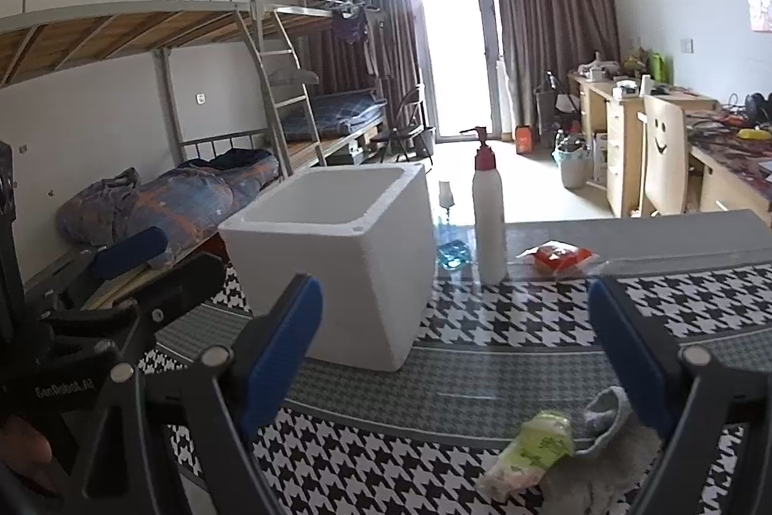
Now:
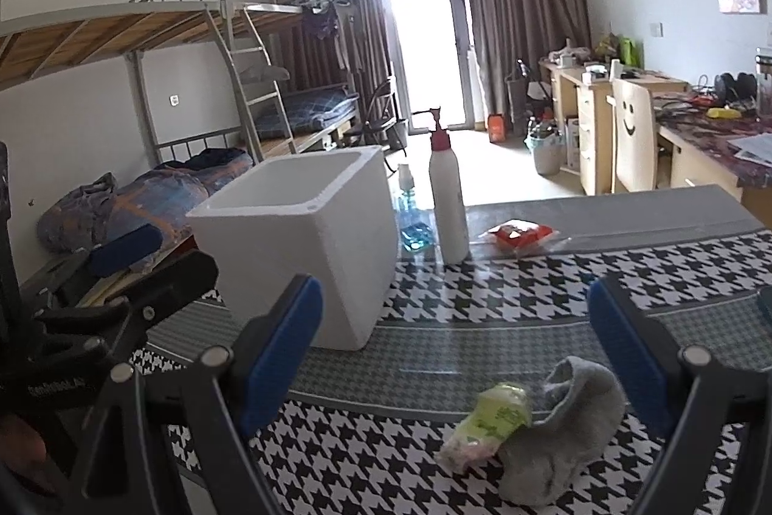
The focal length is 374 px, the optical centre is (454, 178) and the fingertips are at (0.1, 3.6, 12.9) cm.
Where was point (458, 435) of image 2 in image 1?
[502, 464]
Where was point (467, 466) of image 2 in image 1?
[508, 494]
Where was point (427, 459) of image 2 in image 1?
[466, 486]
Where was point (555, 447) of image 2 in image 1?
[595, 476]
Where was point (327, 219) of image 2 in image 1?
[372, 241]
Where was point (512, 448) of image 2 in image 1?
[553, 476]
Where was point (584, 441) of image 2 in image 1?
[622, 470]
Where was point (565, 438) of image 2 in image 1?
[604, 466]
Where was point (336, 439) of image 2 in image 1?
[371, 463]
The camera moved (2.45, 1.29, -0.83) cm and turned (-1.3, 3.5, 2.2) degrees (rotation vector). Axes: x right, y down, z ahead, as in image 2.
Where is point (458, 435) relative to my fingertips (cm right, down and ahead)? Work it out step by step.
Match in image 1: (502, 464)
Lens distortion: too large to triangulate
Depth ≈ 21.0 cm
Right of the camera ≈ 0.3 cm
Down from the camera ≈ 17.4 cm
Offset = (right, down, depth) − fingertips = (0.3, 17.4, 21.0) − (0.1, 3.6, 12.9) = (0.2, 13.8, 8.1) cm
Is that point where the fingertips would close? no
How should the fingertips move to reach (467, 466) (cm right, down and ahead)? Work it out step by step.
Match in image 1: (508, 494)
Lens distortion: too large to triangulate
Depth ≈ 19.5 cm
Right of the camera ≈ 0.9 cm
Down from the camera ≈ 19.3 cm
Offset = (right, down, depth) − fingertips = (0.9, 19.3, 19.5) − (0.1, 3.6, 12.9) = (0.8, 15.7, 6.6) cm
Is that point where the fingertips would close? no
